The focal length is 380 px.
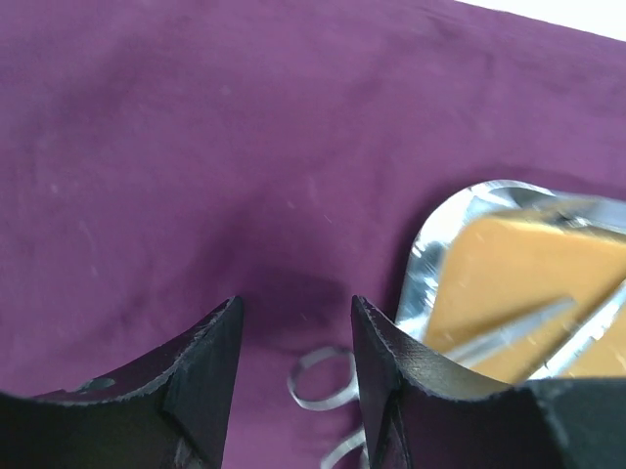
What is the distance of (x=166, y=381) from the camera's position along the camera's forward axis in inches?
2.88

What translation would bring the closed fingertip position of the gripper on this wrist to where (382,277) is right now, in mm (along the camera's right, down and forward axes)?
(35, -7, 12)

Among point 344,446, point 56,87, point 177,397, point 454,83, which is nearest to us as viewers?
point 177,397

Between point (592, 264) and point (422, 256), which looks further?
point (592, 264)

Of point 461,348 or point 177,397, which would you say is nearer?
point 177,397

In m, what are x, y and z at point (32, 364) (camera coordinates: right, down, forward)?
(-0.107, 0.047, 0.140)

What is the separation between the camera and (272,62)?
0.133 m

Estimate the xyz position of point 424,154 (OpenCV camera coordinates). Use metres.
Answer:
(0.042, -0.033, 0.151)

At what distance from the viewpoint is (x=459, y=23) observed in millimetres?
142

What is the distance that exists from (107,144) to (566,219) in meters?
0.190

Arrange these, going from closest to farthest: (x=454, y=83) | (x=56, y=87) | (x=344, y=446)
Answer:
(x=56, y=87)
(x=454, y=83)
(x=344, y=446)

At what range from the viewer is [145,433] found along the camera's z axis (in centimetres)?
6.0

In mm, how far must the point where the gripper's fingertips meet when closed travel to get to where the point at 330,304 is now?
16

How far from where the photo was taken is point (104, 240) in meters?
0.135

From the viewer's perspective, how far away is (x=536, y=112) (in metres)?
0.157

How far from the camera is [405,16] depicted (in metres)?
0.138

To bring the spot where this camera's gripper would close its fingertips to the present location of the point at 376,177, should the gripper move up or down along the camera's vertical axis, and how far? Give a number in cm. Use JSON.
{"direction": "up", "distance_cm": 4.8}

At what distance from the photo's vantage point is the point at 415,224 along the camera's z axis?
158 millimetres

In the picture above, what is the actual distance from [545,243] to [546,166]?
0.035 metres

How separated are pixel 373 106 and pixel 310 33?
34 mm

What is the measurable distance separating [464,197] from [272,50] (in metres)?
0.091

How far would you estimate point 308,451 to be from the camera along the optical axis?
17.3 cm

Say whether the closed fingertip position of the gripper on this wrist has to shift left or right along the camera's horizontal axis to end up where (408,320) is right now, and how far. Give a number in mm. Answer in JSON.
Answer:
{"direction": "right", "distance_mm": 45}

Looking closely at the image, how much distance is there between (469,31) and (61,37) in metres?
0.142

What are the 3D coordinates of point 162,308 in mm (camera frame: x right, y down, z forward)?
(-60, 27, 145)

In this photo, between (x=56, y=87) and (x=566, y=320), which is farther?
(x=566, y=320)

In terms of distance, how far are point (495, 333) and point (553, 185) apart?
0.072 metres
